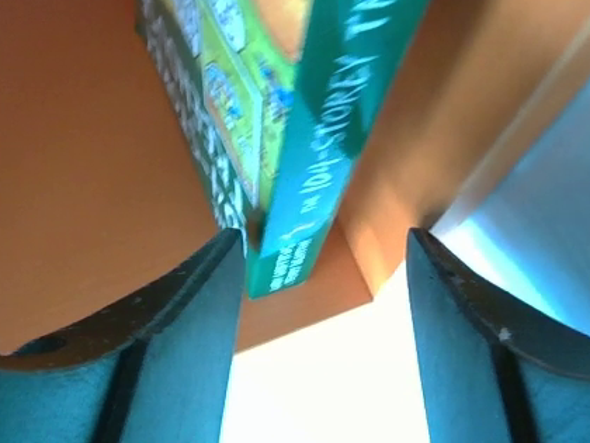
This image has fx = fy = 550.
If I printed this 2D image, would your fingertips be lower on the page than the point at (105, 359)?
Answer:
no
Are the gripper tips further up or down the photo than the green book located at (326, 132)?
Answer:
down
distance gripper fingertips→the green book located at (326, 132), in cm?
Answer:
4.5 cm
